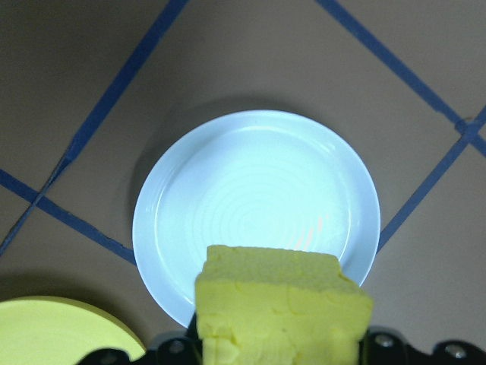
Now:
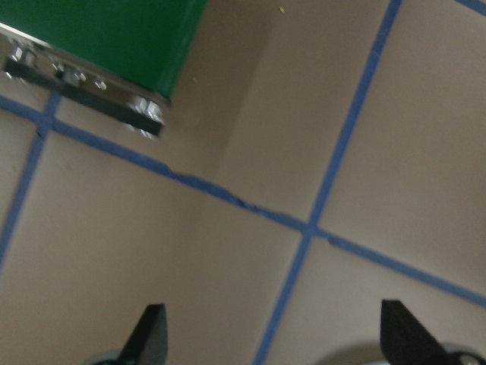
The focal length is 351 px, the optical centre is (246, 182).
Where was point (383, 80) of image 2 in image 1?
out of view
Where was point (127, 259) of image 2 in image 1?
out of view
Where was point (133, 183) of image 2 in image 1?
out of view
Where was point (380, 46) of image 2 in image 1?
out of view
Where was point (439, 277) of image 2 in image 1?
[383, 43]
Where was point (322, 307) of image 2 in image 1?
[228, 32]
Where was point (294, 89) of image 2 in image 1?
out of view
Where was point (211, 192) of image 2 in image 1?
out of view
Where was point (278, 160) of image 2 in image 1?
out of view
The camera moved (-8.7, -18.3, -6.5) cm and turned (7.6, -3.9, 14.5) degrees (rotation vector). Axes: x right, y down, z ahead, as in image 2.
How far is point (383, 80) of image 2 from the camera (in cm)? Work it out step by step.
Same point in image 1: out of view, so can't triangulate
Depth ≈ 31.5 cm
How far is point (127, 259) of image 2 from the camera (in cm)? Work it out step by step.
Same point in image 1: out of view, so can't triangulate
Depth ≈ 31.0 cm
